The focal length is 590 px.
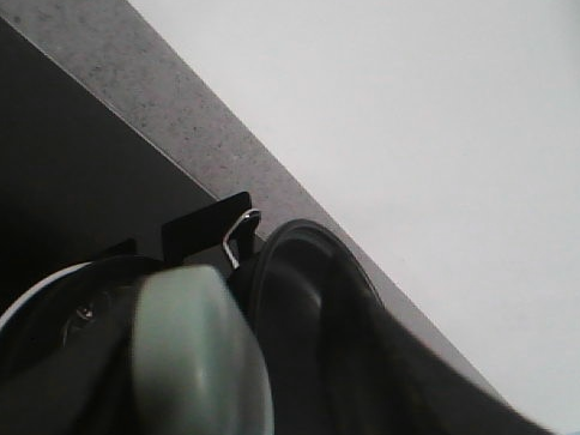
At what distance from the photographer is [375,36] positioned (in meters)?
0.39

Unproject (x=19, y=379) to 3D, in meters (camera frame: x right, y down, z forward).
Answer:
(-0.036, 0.021, 0.078)

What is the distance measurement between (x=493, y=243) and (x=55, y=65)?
1.519ft

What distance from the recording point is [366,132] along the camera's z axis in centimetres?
46.3

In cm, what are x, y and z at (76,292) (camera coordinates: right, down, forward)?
(-8.1, 2.9, 22.2)

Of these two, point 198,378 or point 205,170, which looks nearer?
point 198,378

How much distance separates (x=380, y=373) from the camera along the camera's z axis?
93 millimetres

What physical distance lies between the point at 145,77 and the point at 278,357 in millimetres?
199

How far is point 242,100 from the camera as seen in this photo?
0.43 m

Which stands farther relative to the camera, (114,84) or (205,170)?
(205,170)

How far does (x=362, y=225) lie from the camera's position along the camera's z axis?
0.57 meters

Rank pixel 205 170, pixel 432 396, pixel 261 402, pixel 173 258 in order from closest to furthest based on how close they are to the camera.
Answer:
pixel 432 396
pixel 261 402
pixel 173 258
pixel 205 170

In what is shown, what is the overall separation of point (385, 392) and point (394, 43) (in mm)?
341

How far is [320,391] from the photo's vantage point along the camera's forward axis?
9.41 inches

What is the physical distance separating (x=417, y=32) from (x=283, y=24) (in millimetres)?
89

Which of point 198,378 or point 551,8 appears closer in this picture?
point 198,378

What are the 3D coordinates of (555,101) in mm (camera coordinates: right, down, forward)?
(196, -86, 444)

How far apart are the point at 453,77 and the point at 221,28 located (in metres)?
0.17

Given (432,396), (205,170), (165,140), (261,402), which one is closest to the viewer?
(432,396)

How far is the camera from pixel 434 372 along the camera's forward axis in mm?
86

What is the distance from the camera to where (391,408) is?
0.288 ft

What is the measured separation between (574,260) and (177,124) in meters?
0.46

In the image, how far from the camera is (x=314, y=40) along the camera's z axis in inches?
15.34
